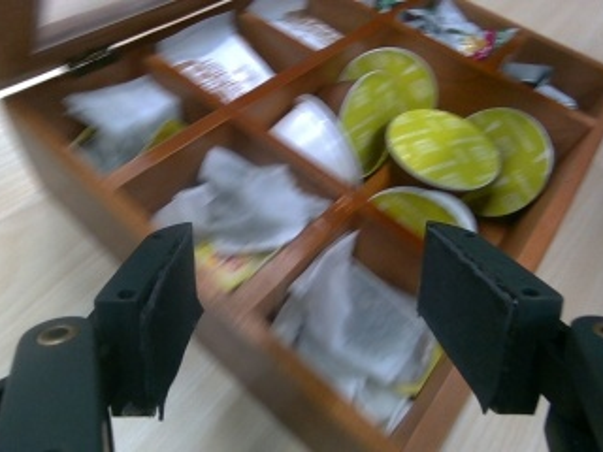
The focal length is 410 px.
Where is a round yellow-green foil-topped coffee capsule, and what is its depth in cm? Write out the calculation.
Position in the image: (443, 151)
Endpoints: (391, 124), (496, 176)
Apparent span = sqrt((496 - 391)^2 + (176 - 124)^2) = 117 px
Real span ≈ 5.4 cm
Depth = focal length * real span / apparent span = 410 * 5.4 / 117 = 18.9 cm
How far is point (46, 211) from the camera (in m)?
0.20
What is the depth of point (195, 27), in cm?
20.9
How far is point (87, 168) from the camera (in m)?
0.14
